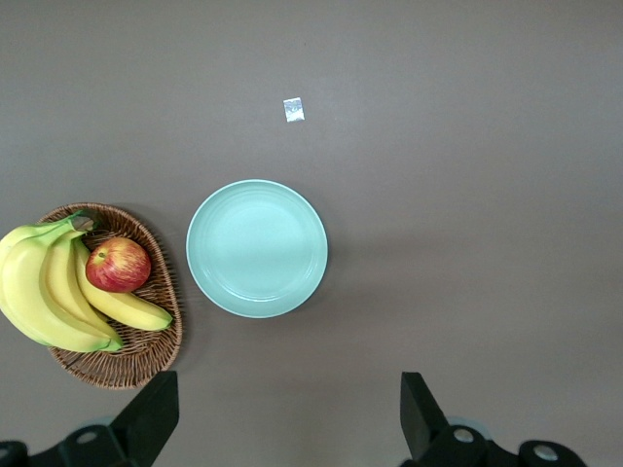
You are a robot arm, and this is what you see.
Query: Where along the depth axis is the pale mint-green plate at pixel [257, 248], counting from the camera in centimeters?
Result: 54.6 cm
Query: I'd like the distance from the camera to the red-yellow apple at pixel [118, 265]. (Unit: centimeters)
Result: 47.8 cm
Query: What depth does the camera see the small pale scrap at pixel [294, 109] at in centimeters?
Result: 51.6 cm
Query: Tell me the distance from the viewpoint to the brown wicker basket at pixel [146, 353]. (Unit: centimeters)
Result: 56.7 cm
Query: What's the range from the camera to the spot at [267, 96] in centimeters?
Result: 51.4 cm
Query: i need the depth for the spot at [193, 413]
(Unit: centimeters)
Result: 60.0 cm
